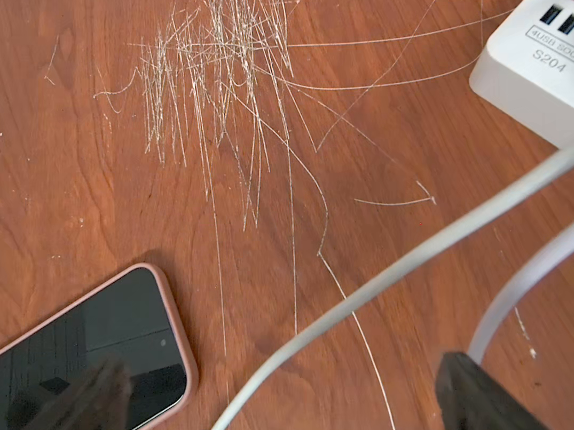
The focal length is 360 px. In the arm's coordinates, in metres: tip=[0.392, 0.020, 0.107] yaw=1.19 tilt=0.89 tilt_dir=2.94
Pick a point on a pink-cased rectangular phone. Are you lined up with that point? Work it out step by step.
Pink-cased rectangular phone: at (176, 407)
Where the gripper would land, going straight down: (328, 359)
Error right in the image ≈ -0.078 m
Error up in the image ≈ -0.021 m
Image right, in the arm's axes = (cos(yaw), sin(yaw)) = (cos(1.19), sin(1.19)) = (0.372, 0.928)
Image up, in the arm's axes = (-sin(yaw), cos(yaw)) = (-0.928, 0.372)
Move = error right · image right + error up · image up = -0.078 · (0.372, 0.928) + (-0.021) · (-0.928, 0.372) = (-0.010, -0.080) m
Goal = tip + move = (0.392, 0.020) + (-0.010, -0.080) = (0.382, -0.060) m
Distance to move = √((-0.010)² + (-0.080)²) = 0.081 m
Lined up (within 0.02 m)? 0.081 ≥ 0.02, so no
